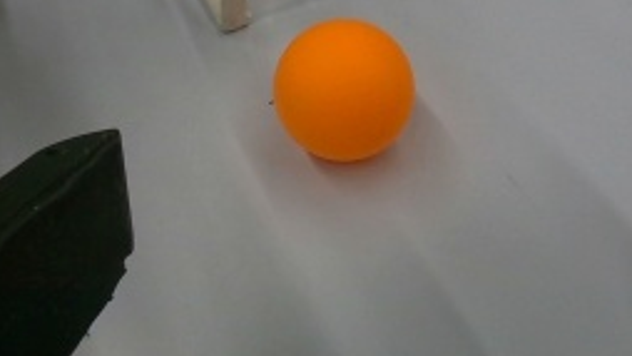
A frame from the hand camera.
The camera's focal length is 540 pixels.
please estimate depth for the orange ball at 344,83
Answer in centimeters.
13.8

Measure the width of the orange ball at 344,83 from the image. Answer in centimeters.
3.8

